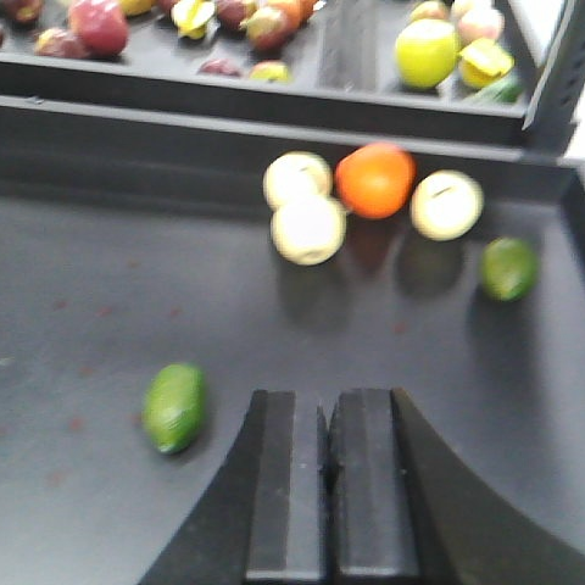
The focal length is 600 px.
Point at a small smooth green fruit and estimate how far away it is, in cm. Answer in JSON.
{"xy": [173, 408], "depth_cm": 50.7}
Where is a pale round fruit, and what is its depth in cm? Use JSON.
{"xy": [446, 204], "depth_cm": 71.6}
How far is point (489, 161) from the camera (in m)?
0.800
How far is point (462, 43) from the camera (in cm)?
116.3
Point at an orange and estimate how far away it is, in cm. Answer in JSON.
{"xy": [373, 177], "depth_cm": 73.0}
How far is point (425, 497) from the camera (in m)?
0.085
